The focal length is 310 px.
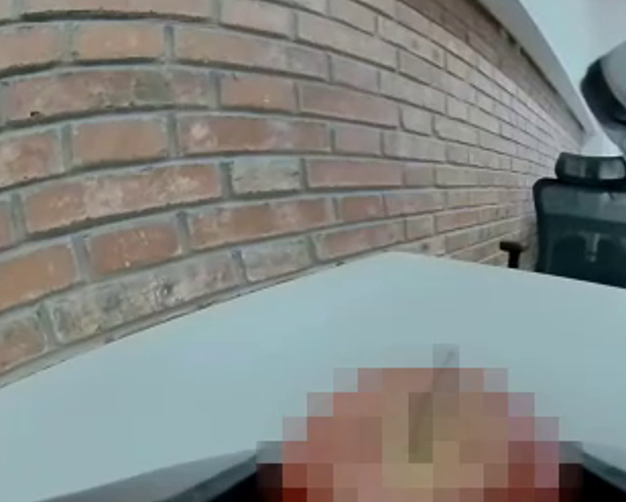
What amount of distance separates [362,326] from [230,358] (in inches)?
5.02

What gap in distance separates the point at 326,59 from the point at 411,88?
0.225 meters

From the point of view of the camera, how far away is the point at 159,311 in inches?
14.78

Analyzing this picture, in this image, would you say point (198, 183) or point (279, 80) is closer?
point (198, 183)

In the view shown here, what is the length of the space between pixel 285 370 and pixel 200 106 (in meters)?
0.332

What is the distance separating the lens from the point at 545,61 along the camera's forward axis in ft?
3.136

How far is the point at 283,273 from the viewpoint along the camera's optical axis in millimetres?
476

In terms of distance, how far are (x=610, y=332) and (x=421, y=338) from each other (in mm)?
188

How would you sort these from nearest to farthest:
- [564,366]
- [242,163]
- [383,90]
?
1. [564,366]
2. [242,163]
3. [383,90]

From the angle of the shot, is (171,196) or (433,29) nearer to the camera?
(171,196)

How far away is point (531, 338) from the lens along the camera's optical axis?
211 mm

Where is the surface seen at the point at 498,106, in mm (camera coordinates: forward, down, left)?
(877, -516, -575)

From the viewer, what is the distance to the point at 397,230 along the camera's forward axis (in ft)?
2.038

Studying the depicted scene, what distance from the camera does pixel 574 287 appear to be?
299mm

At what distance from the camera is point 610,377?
136 mm

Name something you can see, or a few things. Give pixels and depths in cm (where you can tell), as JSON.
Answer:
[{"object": "black chair", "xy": [592, 220], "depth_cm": 89.5}, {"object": "apple", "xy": [417, 496]}, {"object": "brick wall", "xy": [78, 143]}]

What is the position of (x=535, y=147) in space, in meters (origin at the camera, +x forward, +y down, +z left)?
(1.168, -0.537, -0.978)

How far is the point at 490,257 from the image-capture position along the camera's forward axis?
0.945m
